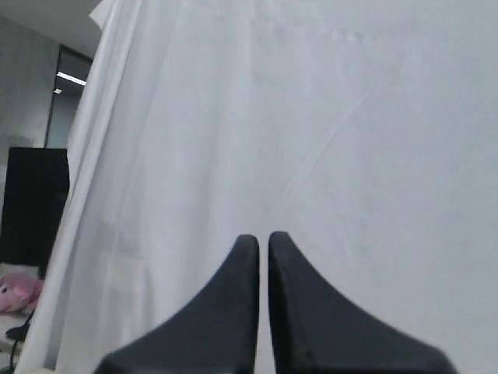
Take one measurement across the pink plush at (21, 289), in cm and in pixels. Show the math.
Real size ~ 11.1 cm
Edges: (21, 273), (21, 309)
Size in the image = 309 - 273 = 36 px
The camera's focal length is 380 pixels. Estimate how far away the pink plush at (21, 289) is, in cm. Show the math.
Distance = focal length * real size / size in the image = 380 * 11.1 / 36 = 117.2 cm
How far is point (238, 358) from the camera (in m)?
0.054
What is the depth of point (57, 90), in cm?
385.6
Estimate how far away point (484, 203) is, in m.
0.625
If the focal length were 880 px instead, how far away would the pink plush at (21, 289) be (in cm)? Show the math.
Distance = focal length * real size / size in the image = 880 * 11.1 / 36 = 271.3 cm
